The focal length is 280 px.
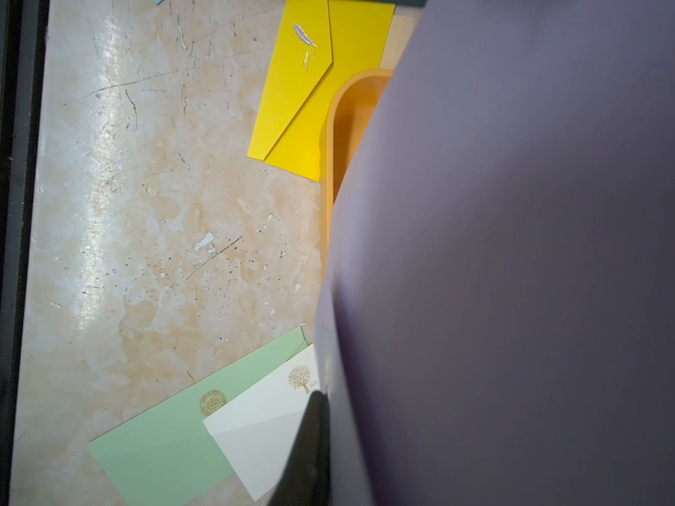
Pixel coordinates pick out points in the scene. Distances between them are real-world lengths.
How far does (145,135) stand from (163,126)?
1.7 cm

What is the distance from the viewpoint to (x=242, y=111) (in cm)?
27.0

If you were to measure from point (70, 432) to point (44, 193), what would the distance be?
0.206m

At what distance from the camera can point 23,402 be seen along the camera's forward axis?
0.810 feet

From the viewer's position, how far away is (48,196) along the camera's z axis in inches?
9.07

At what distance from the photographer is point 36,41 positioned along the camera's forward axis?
0.697 ft

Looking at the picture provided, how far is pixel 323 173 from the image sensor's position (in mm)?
267

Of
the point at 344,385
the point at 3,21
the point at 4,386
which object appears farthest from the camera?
the point at 4,386

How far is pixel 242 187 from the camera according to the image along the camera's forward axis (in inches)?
11.07

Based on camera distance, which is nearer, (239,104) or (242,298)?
(239,104)

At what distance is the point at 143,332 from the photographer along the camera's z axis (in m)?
0.271

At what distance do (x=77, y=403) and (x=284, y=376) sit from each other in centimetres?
19.1

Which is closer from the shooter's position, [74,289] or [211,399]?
[74,289]

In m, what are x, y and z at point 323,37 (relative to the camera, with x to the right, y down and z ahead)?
(-0.014, -0.205, 0.281)

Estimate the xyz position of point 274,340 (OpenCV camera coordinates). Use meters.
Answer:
(-0.070, 0.090, 0.315)

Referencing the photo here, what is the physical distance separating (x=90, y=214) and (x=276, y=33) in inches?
9.15

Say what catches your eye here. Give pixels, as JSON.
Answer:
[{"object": "lilac envelope", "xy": [549, 262]}]

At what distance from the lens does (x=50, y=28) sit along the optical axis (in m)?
0.214
